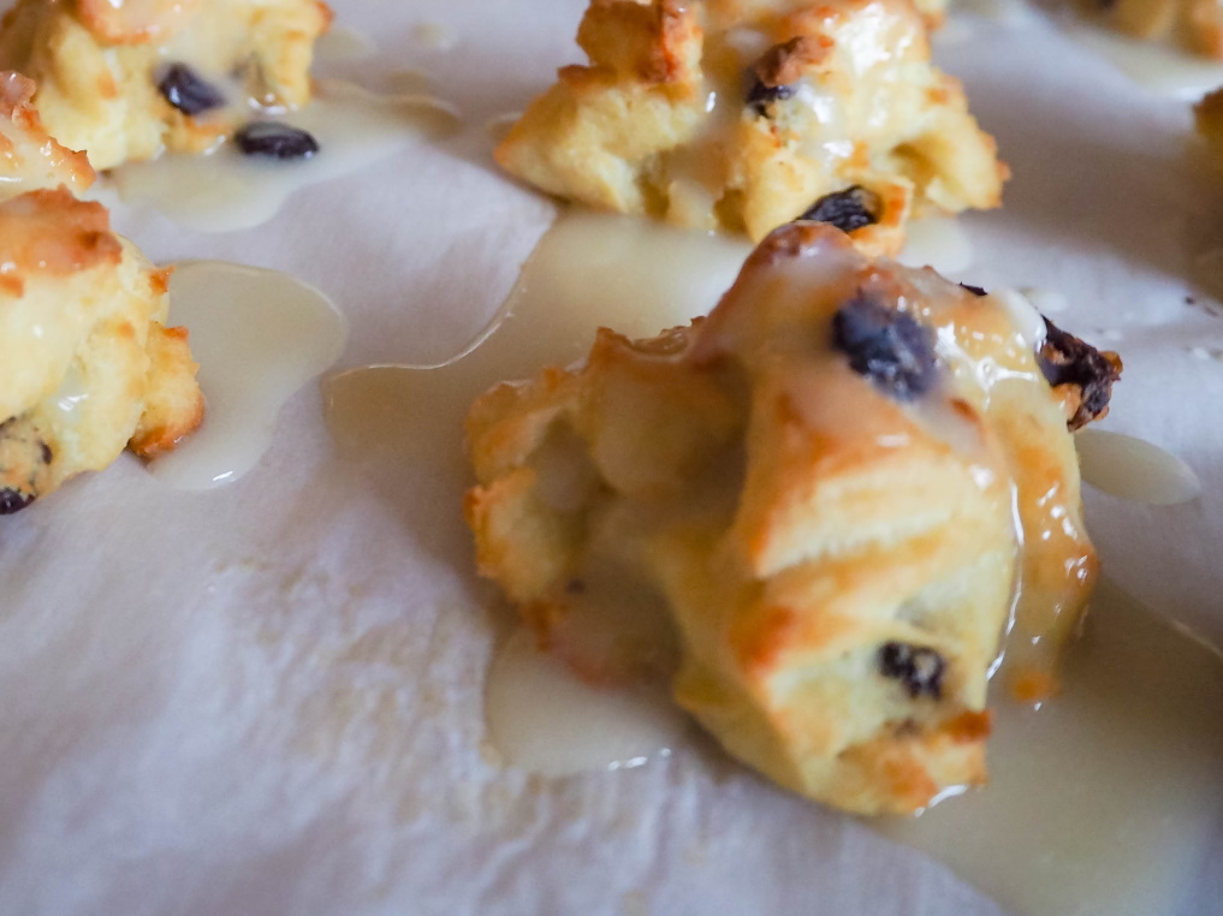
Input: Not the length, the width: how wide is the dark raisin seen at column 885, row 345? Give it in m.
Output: 0.008 m
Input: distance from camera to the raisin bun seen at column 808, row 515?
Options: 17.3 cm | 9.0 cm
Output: 17.3 cm
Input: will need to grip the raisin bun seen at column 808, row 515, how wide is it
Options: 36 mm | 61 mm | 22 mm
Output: 61 mm
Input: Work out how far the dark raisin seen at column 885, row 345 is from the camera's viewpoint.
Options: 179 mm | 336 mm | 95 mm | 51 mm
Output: 179 mm
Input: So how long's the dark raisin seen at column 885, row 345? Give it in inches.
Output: 0.5 in
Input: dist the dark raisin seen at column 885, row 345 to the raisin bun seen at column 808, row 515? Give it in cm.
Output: 1.9 cm
